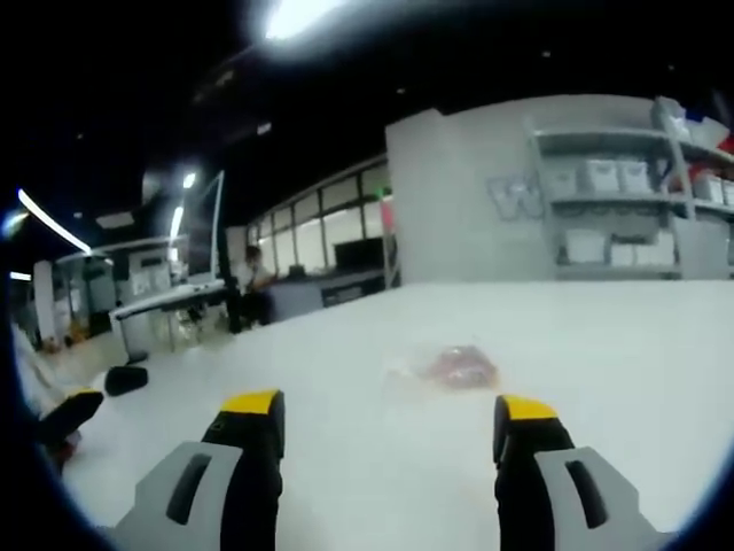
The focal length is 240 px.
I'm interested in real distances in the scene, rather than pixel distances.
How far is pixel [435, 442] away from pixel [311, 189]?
Around 4.79 m
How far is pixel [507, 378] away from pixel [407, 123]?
Around 3.15 m
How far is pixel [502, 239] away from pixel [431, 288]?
Around 1.74 m
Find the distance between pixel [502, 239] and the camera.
Around 2.27 m
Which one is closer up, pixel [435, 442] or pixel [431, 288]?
Pixel [435, 442]
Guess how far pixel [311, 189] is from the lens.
Around 4.29 m
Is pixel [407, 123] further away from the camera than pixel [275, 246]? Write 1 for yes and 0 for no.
0
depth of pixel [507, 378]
Around 0.23 m
